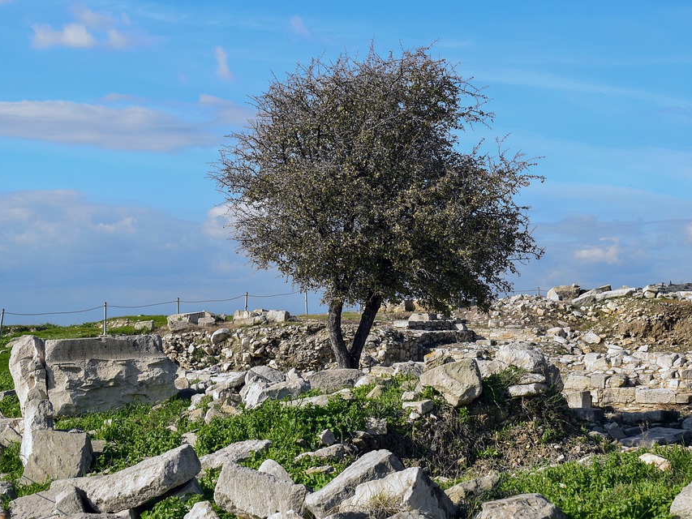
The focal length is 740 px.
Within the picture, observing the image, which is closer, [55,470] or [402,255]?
[55,470]

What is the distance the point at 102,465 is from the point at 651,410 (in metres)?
11.1

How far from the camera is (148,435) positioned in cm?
1074

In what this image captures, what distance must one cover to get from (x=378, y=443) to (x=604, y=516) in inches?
146

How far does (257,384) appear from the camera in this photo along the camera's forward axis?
12.4m

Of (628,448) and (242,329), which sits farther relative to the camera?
(242,329)

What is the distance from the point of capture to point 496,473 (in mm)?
9296

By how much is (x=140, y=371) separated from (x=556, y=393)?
24.1ft

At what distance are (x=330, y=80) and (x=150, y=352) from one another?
7.46 metres

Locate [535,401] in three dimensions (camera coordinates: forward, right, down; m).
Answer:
(11.27, 2.88, 2.17)

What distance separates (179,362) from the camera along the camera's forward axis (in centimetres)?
2488

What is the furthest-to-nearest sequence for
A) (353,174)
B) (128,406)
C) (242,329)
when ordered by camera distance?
(242,329) → (353,174) → (128,406)

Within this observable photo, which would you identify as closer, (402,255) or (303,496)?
(303,496)

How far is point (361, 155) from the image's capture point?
15.9m

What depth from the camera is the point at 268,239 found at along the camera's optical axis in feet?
55.4

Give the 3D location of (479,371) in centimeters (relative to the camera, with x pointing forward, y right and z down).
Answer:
(1125, 203, 169)

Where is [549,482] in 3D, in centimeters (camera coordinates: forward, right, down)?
(778, 214, 234)

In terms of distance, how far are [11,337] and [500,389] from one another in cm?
2310

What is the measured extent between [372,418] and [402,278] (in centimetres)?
660

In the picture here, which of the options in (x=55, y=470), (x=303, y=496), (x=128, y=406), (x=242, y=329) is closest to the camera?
(x=303, y=496)

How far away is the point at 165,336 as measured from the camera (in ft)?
85.4

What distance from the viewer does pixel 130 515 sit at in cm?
751

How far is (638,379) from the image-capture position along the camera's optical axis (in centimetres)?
1889
